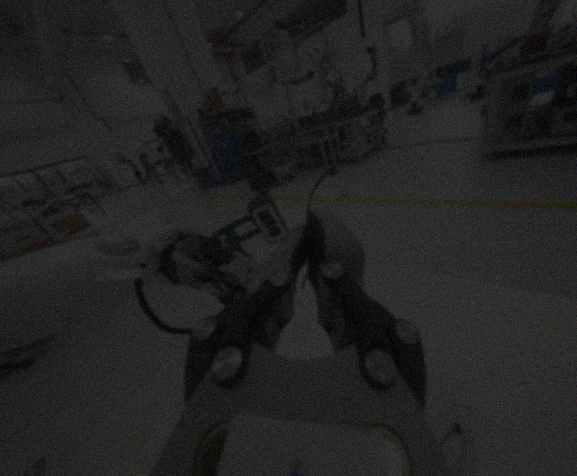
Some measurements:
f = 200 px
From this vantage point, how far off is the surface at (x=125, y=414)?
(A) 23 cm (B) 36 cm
B
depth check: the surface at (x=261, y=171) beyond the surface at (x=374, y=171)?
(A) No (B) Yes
B
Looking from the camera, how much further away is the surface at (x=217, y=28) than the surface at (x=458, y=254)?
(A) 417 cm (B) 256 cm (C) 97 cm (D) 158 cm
A
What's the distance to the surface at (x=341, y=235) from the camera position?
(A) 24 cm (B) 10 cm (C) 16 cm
B
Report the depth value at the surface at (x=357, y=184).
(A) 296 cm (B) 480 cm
A
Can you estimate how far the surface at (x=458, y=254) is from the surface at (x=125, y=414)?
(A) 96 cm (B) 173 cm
B
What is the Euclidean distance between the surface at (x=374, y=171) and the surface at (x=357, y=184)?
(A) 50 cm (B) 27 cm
A
